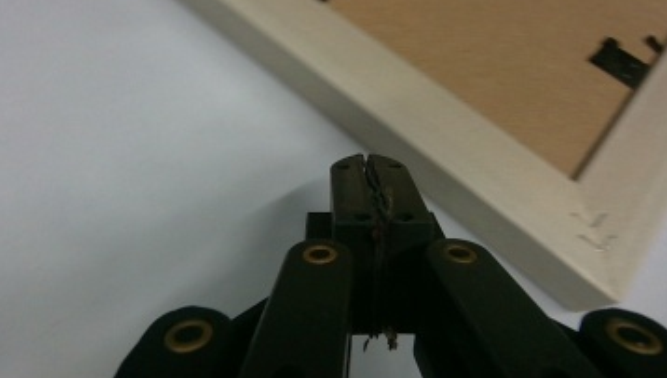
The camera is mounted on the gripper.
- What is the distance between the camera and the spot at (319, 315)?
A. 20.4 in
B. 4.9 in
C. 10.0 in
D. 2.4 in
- D
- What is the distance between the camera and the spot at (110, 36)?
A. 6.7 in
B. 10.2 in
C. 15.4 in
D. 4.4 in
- A
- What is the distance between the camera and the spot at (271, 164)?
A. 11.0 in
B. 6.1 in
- B
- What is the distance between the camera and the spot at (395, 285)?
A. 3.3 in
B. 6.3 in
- A
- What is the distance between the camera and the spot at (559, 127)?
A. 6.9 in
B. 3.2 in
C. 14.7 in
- A
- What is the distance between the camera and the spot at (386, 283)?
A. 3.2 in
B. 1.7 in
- A
